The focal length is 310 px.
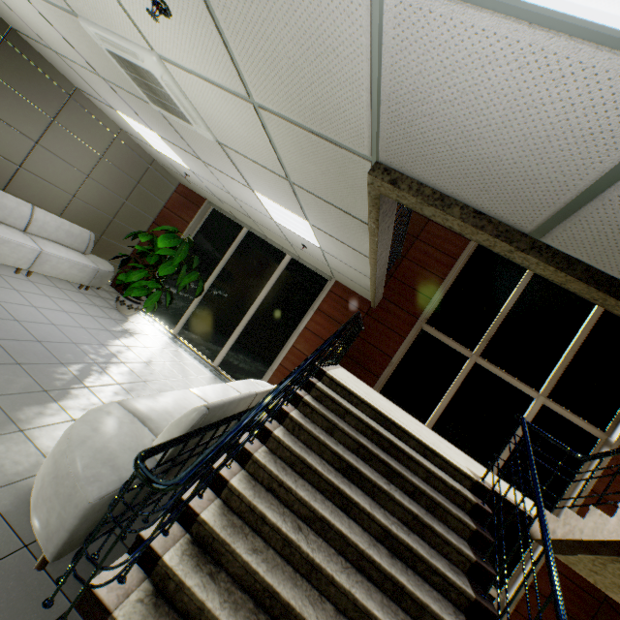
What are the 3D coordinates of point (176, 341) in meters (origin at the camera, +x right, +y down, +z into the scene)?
(-3.17, 0.75, 7.38)

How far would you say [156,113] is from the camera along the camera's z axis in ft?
12.7

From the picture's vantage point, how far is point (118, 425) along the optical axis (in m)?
2.55

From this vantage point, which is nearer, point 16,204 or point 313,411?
point 313,411

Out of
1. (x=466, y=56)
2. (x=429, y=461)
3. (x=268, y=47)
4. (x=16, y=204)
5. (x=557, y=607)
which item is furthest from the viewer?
(x=16, y=204)

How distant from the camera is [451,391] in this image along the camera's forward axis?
632 centimetres

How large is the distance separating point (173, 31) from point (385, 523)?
4.21m

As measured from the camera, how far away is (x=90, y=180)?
6391 millimetres

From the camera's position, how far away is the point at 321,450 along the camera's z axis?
3408mm

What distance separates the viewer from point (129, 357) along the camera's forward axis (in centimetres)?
519

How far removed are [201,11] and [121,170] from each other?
252 inches

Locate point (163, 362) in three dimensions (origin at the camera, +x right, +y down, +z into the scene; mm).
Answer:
(-2765, 995, 5840)

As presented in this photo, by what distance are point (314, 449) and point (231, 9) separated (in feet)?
11.8

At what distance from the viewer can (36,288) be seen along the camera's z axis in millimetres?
5422

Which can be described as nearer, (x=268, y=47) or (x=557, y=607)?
(x=268, y=47)

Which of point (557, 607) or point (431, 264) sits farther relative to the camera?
point (431, 264)

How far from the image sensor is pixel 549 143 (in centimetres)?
116

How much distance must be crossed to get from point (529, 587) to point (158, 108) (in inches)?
365

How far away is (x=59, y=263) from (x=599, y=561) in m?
8.89

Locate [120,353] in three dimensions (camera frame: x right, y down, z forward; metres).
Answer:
(-3.15, 0.72, 5.16)

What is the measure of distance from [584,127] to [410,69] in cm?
65

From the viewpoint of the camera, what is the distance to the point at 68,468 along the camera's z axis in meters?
2.02

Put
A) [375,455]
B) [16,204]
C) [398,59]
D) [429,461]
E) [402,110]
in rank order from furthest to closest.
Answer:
[16,204] > [429,461] > [375,455] > [402,110] > [398,59]
